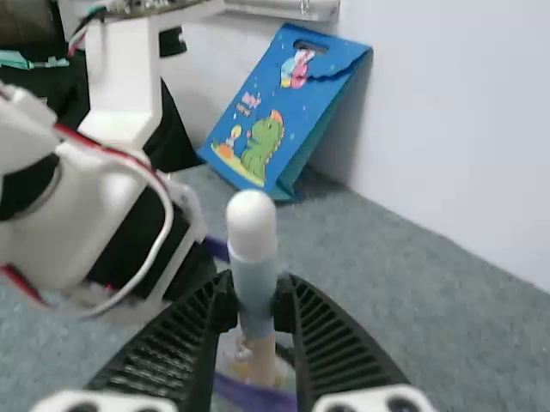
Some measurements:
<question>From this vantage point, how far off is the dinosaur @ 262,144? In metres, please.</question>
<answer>0.579 m.</answer>
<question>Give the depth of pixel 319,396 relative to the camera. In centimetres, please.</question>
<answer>7.8 cm.</answer>
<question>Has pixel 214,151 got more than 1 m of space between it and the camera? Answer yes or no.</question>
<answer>No.</answer>
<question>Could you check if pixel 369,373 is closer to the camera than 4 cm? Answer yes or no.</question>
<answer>No.</answer>
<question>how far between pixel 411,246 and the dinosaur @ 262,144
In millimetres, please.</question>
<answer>257 mm.</answer>
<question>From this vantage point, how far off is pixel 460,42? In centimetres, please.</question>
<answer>43.1 cm.</answer>
